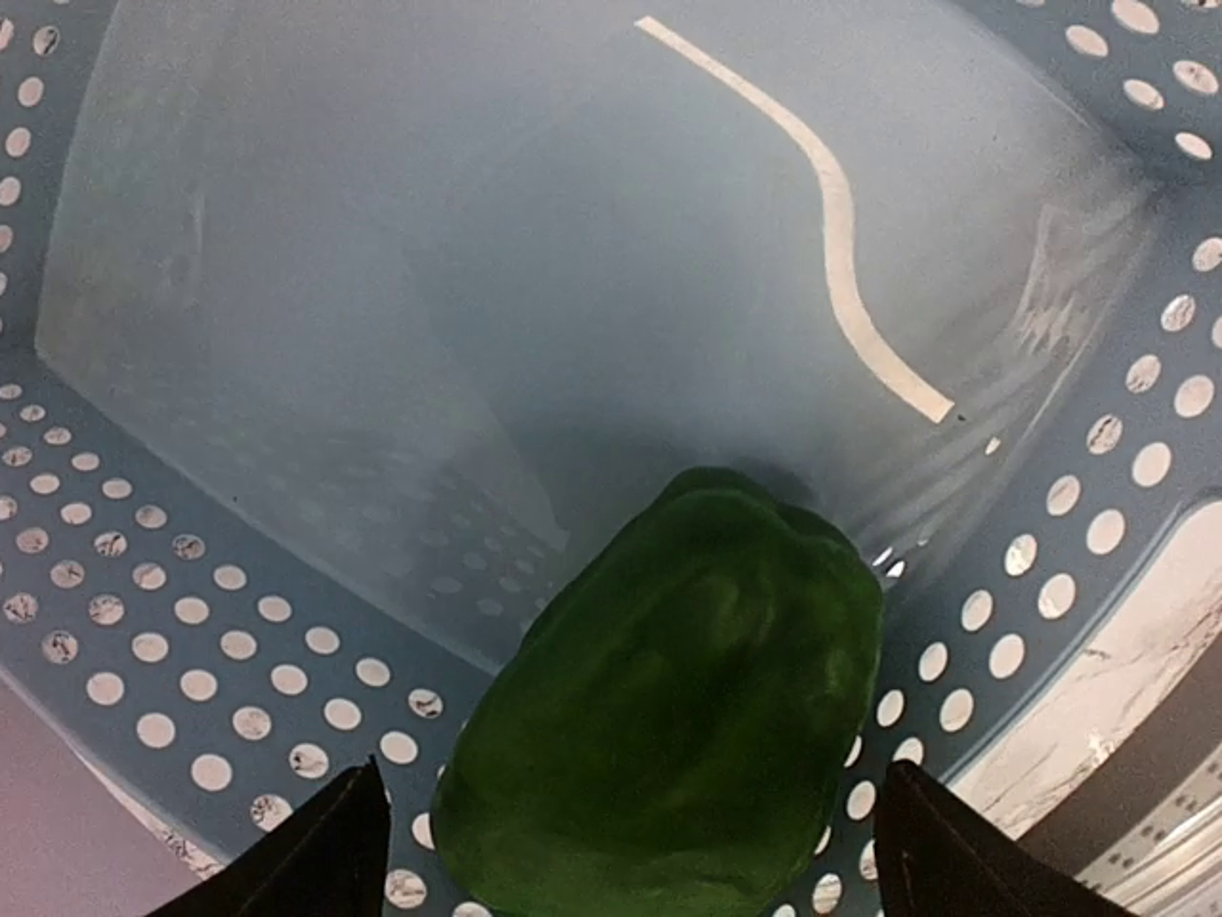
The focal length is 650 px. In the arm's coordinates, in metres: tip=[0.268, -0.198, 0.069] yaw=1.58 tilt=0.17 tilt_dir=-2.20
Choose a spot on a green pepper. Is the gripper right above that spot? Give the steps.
Green pepper: pixel (669, 709)
Where the gripper would land: (629, 806)
Error right in the image ≈ 0.005 m
Error up in the image ≈ 0.014 m
Image right, in the arm's axes = (cos(yaw), sin(yaw)) = (cos(1.58), sin(1.58)) = (-0.009, 1.000)
Image up, in the arm's axes = (-sin(yaw), cos(yaw)) = (-1.000, -0.009)
Move = error right × image right + error up × image up = 0.005 × (-0.009, 1.000) + 0.014 × (-1.000, -0.009) = (-0.014, 0.005) m
Goal = tip + move = (0.268, -0.198) + (-0.014, 0.005) = (0.254, -0.193) m
Length of the move = √((-0.014)² + 0.005²) = 0.015 m
Lined up (within 0.02 m)? 0.015 < 0.02, so yes
